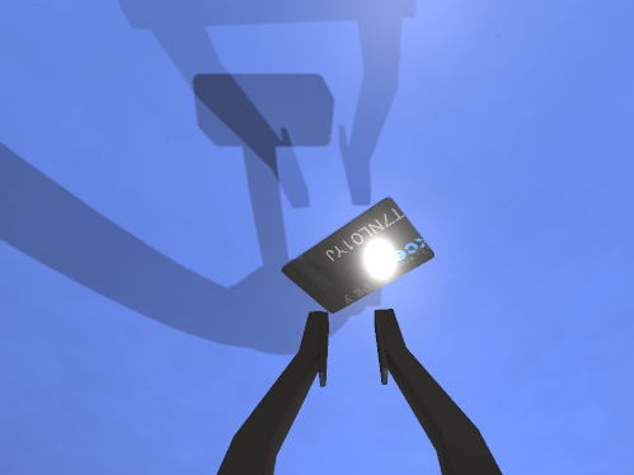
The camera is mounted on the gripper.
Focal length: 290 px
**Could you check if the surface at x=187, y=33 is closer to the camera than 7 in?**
yes

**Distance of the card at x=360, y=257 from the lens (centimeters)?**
18.0 cm from the camera.

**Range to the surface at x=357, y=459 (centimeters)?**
About 34.9 cm from the camera.

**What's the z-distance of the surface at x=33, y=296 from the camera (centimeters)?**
Around 22.1 cm.

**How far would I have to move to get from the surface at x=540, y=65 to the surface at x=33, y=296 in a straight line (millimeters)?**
Close to 333 mm.

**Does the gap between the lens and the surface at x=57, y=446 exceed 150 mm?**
yes

